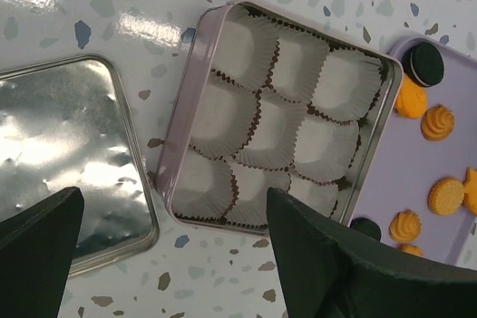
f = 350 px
Q: If this photo were printed and then turned round through a half circle, which side would the orange swirl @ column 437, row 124 be on, left or right?
A: Left
Q: If only the left half of the picture were blacked out, would the orange swirl be mostly blacked out too?
A: No
